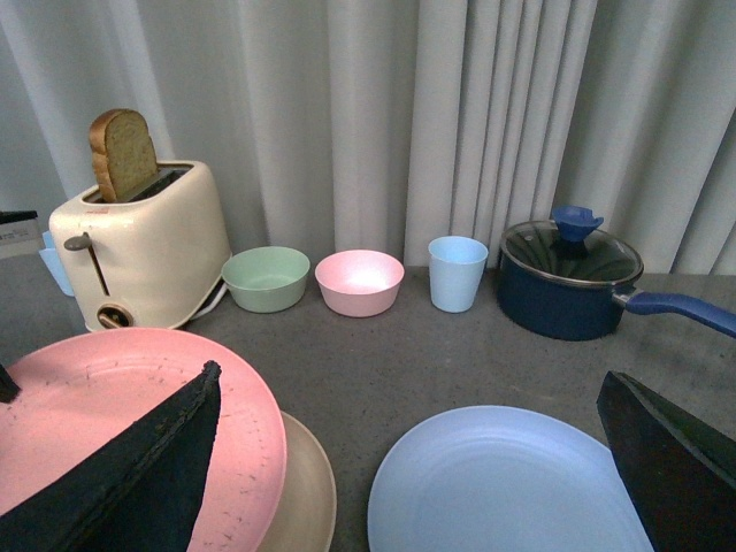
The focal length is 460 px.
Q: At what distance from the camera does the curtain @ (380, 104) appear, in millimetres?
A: 587
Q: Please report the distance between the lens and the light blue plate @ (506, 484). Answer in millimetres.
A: 380
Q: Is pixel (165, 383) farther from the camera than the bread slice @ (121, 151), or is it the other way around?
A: bread slice @ (121, 151)
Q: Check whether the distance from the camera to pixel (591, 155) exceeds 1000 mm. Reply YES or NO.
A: NO
